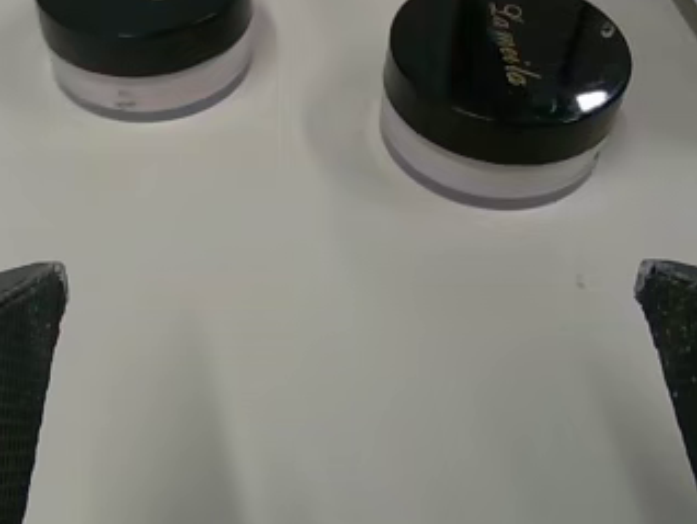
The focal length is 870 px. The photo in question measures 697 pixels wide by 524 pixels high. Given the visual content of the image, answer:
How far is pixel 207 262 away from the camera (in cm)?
18.3

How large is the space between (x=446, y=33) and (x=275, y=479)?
0.346 feet

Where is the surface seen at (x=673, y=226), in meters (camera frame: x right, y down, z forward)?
(0.070, -0.008, 0.193)

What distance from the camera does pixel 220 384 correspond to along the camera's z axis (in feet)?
0.539

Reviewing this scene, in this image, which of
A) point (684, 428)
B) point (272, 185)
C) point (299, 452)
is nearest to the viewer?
point (684, 428)

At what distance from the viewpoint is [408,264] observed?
18.5 centimetres

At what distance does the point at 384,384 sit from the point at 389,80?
73mm

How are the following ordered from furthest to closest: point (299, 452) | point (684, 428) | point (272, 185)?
point (272, 185) > point (299, 452) > point (684, 428)

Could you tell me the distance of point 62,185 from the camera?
0.196m

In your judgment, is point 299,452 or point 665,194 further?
point 665,194

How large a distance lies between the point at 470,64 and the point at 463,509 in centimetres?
9.4

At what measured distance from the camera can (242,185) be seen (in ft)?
0.650

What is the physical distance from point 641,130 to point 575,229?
0.037m

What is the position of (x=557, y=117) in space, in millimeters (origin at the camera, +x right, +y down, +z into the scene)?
(43, -30, 181)

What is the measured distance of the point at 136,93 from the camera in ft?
0.665

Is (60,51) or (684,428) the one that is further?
(60,51)

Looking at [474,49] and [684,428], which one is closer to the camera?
[684,428]

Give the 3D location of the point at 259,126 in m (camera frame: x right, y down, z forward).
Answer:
(-0.022, -0.034, 0.210)

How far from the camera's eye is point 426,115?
0.188 meters

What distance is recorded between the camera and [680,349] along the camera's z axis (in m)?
0.098

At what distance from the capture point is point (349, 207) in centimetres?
19.5

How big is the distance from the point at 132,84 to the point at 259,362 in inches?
3.06

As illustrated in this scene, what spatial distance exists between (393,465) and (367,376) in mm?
19
